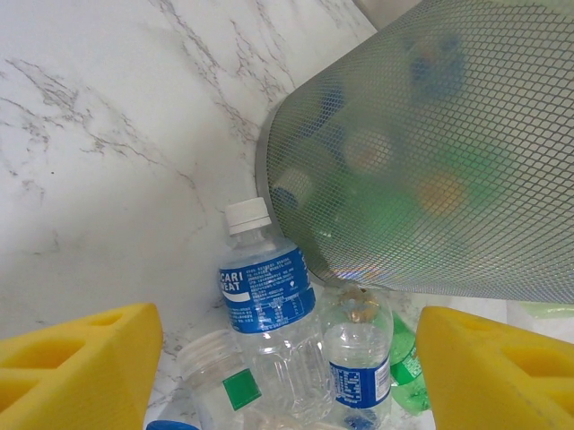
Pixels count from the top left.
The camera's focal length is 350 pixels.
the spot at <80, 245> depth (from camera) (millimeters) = 212
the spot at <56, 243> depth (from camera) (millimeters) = 204
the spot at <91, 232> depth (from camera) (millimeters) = 218
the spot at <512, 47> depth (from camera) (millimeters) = 155
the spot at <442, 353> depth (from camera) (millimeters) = 80
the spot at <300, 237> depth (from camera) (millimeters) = 289
